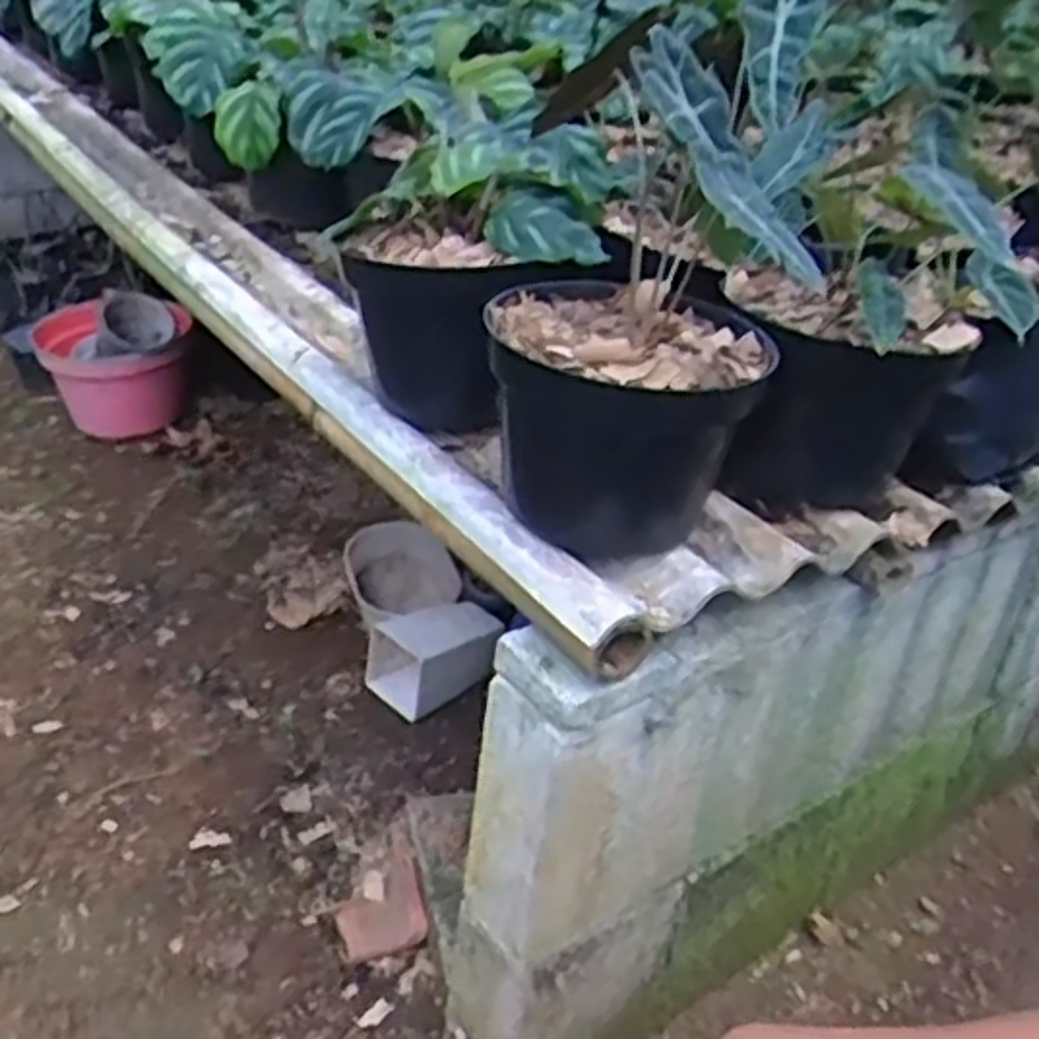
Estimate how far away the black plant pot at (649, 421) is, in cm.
68.2
